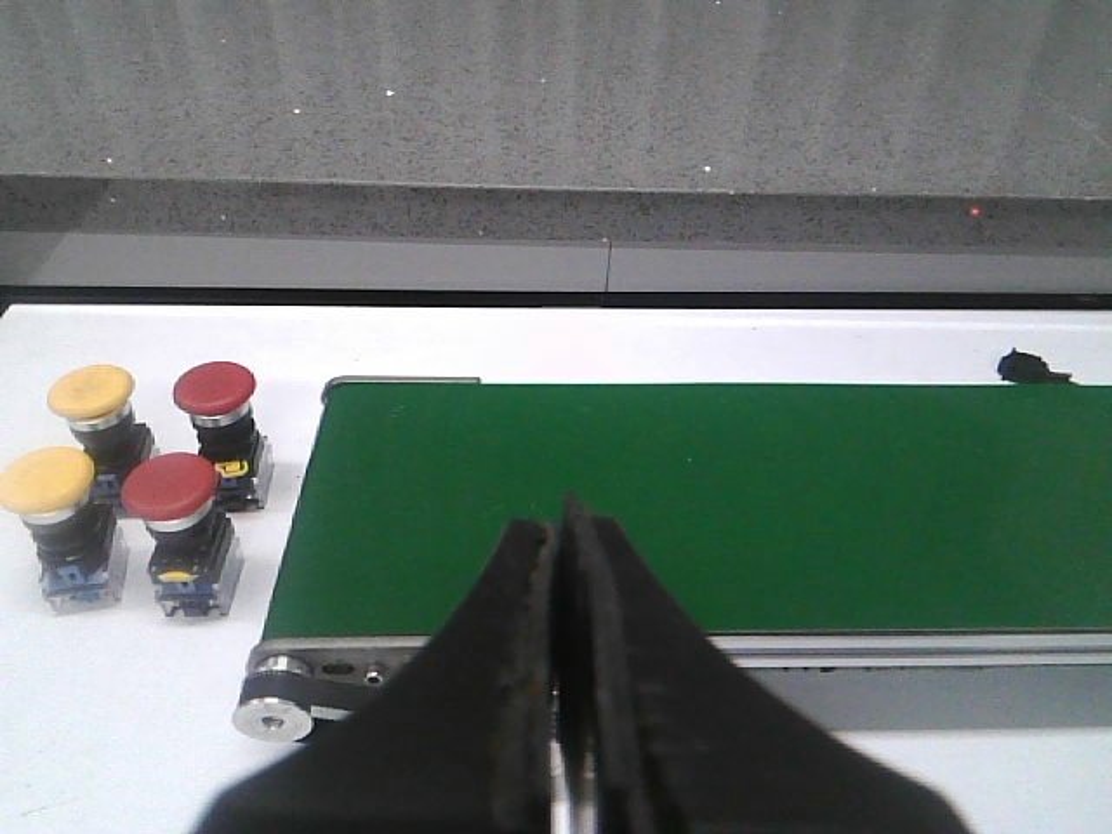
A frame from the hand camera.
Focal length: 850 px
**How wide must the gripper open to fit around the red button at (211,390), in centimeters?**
4 cm

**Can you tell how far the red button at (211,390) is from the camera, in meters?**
0.42 m

